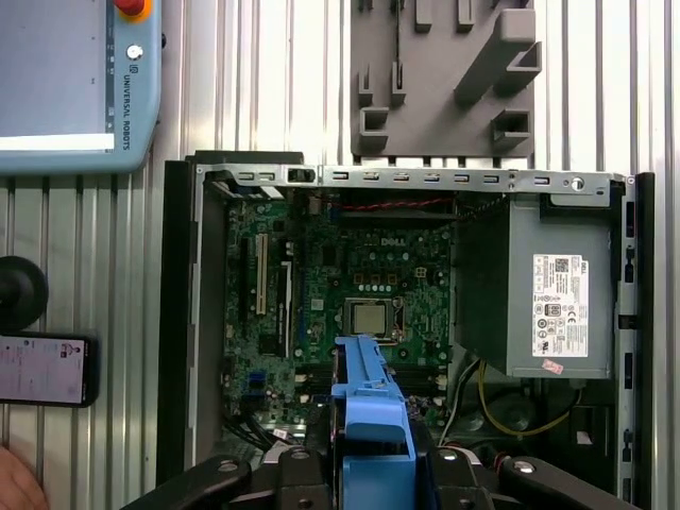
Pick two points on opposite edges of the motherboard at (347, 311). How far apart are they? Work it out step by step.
Actual size ≈ 24.3 cm
Edge pixels: (226, 308), (450, 314)
Apparent size = √((450 − 226)² + (314 − 308)²) = 224 px
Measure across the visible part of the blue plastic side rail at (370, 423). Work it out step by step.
Actual size ≈ 1.8 cm
Edge pixels: (346, 426), (407, 420)
Apparent size = √((407 − 346)² + (426 − 420)²) = 61 px
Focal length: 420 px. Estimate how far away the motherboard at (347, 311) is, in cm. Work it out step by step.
Depth = focal length × actual size / apparent size = 420 × 24.3 / 224 = 45.6 cm
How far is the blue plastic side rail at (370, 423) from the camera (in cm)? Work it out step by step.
Depth = focal length × actual size / apparent size = 420 × 1.8 / 61 = 12.4 cm
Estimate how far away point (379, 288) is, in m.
0.45
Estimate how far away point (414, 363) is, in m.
0.46
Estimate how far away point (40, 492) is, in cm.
46.3
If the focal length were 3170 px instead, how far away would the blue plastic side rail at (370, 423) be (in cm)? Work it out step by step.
Depth = focal length × actual size / apparent size = 3170 × 1.8 / 61 = 93.5 cm
